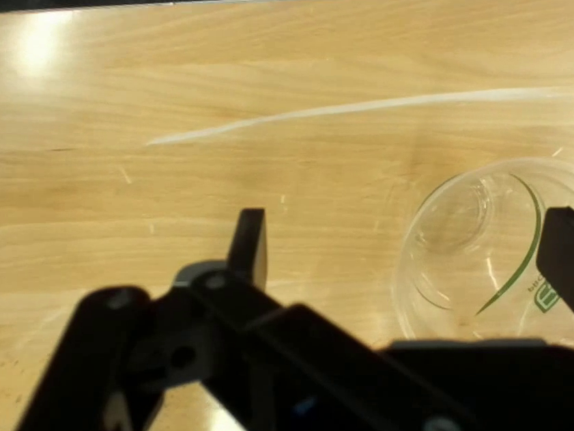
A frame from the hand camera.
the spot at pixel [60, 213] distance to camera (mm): 300
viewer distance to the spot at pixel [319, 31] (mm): 265
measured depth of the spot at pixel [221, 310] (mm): 103
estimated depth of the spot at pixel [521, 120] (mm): 261
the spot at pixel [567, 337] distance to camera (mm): 282
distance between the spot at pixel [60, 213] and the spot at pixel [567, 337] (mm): 303
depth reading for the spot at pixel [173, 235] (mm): 295
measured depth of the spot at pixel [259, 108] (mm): 276
